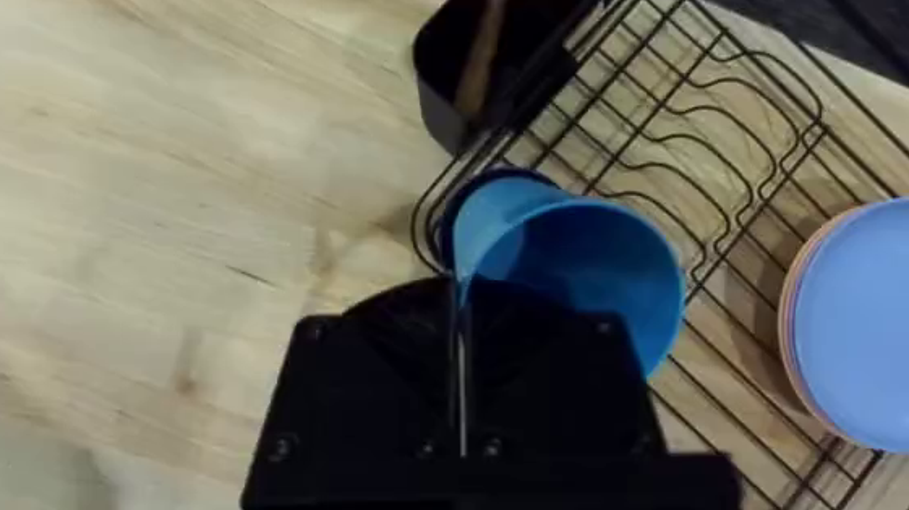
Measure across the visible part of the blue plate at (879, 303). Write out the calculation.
Actual size: about 17.0 cm
Edges: (878, 204), (878, 447)
Apparent size = 447 - 204 = 243 px
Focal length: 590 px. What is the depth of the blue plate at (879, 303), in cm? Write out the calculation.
Depth = focal length * actual size / apparent size = 590 * 17.0 / 243 = 41.3 cm
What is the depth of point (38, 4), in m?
0.399
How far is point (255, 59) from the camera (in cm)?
41.6
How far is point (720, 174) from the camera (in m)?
0.456
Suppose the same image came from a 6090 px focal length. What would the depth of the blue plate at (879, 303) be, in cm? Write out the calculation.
Depth = focal length * actual size / apparent size = 6090 * 17.0 / 243 = 426.0 cm
